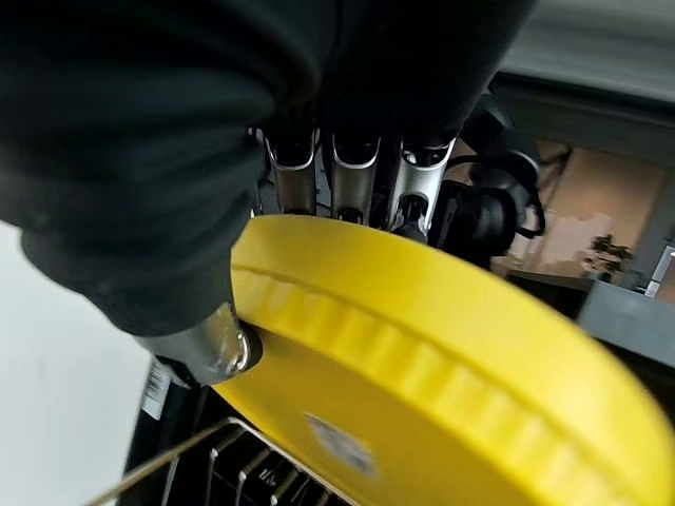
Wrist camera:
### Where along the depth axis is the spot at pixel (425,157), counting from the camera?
Maybe 4.5 in.

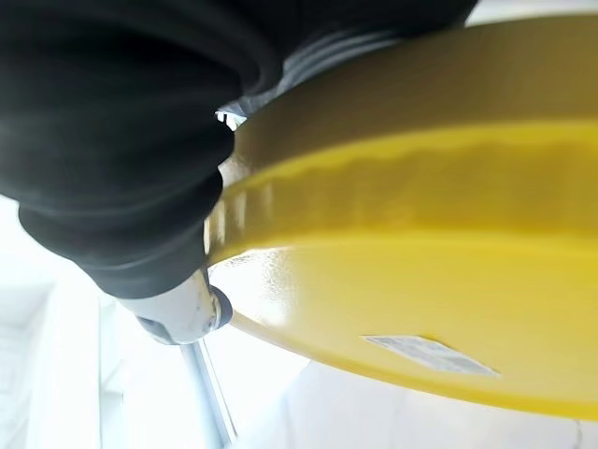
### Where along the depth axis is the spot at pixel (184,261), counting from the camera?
Maybe 3.0 in.

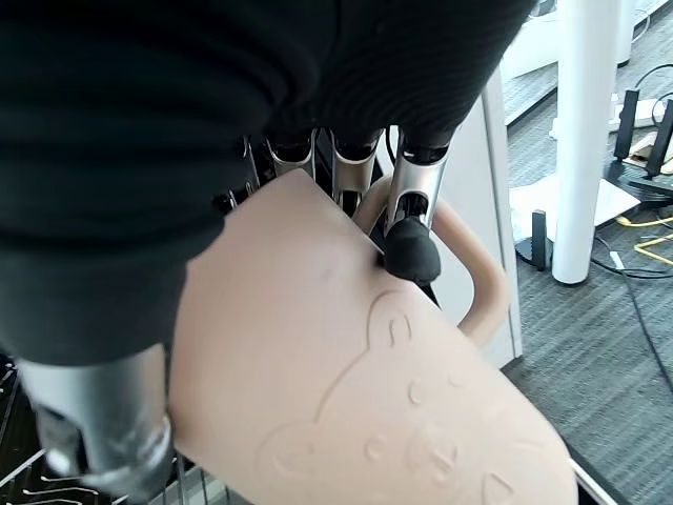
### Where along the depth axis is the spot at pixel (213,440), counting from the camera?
Maybe 3.3 in.

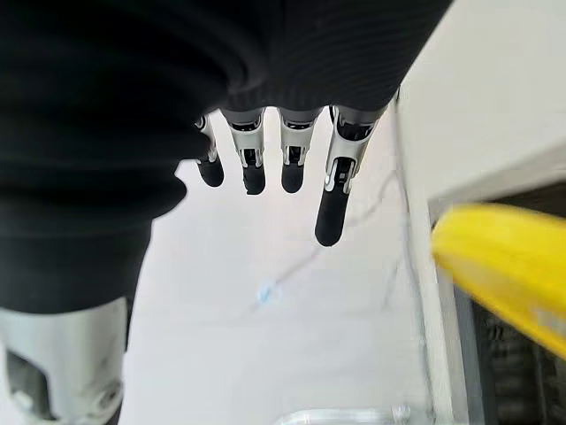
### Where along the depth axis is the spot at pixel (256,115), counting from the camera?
Maybe 4.7 in.

